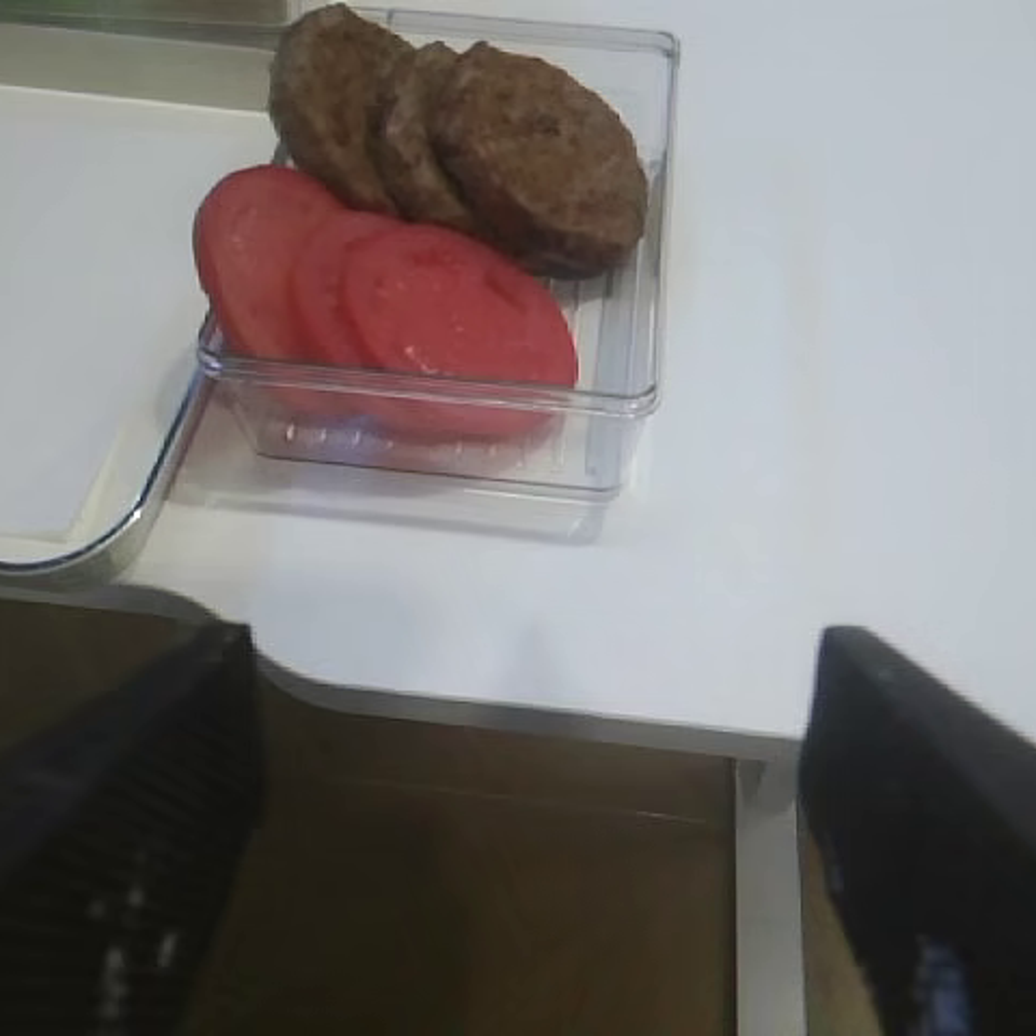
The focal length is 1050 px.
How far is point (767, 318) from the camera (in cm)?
38.6
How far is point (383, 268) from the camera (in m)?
0.333
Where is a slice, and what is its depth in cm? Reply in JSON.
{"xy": [434, 301], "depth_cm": 33.7}
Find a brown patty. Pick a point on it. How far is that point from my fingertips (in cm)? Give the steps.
Where the fingertips would meet: at (535, 701), depth ≈ 12.2 cm
Brown patty: at (540, 156), depth ≈ 37.7 cm
Ahead = object depth - fingertip depth = 37.7 - 12.2 = 25.5 cm
Right of the fingertips ≈ 0.1 cm
Down from the fingertips ≈ -14.3 cm
Straight-line distance = √(ahead² + right² + down²) = √(25.5² + 0.1² + (-14.3)²) = 29.2 cm
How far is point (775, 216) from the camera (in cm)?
42.0
